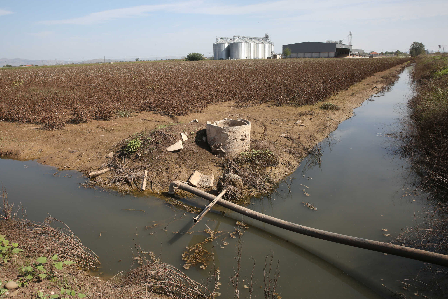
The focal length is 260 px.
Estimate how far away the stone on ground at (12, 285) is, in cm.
243.4
